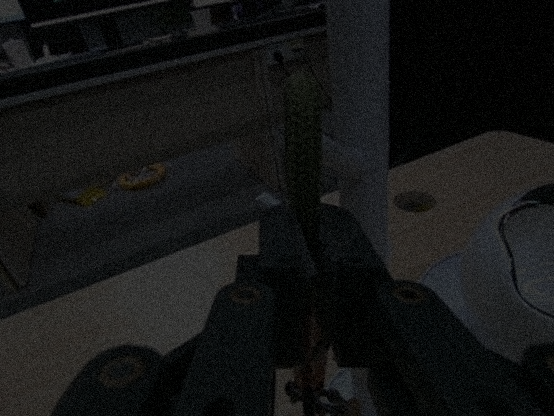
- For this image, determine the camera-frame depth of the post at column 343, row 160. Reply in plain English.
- Depth: 13.7 centimetres.
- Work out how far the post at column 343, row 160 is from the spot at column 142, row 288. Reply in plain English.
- That's roughly 32.6 centimetres.
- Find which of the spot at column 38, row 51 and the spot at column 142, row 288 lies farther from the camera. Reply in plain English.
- The spot at column 38, row 51 is farther.
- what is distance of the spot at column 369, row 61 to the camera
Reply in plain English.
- I'd estimate 12.3 centimetres.
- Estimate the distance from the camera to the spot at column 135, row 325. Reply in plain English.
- The spot at column 135, row 325 sits about 35.4 centimetres away.
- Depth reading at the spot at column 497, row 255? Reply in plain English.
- Close to 21.8 centimetres.
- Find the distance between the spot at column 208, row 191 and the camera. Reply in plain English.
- Close to 202.0 centimetres.
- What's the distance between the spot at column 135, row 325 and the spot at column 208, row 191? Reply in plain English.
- It comes to 169.5 centimetres.
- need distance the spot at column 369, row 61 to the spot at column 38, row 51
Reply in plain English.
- It's about 198.8 centimetres.
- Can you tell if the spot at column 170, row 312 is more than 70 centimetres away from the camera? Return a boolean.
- False
